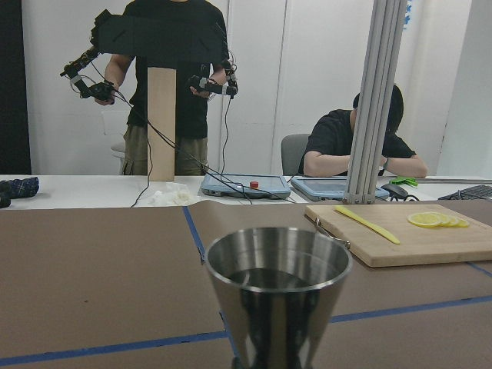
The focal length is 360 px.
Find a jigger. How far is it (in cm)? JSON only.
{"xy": [277, 295], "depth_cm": 17.8}
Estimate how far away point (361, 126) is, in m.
0.76
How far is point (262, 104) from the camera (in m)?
2.69
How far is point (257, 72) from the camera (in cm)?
261.5
